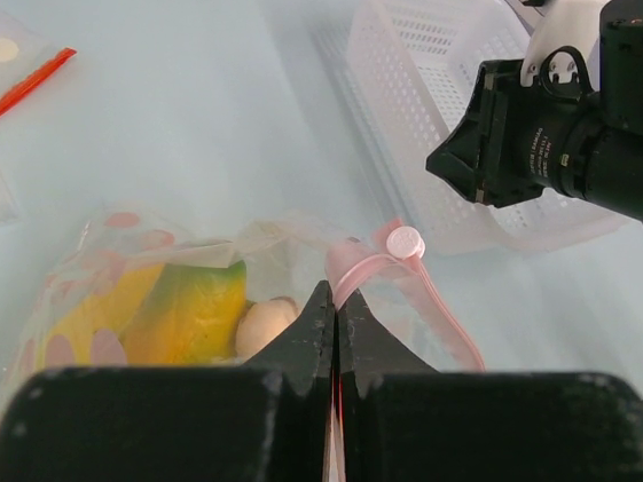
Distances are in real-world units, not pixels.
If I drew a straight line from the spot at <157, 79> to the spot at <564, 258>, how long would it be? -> 53.3cm.
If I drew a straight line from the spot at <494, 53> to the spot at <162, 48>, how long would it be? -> 44.1cm.
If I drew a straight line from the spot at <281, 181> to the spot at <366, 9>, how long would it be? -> 21.4cm.
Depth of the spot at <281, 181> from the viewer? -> 47.4cm.
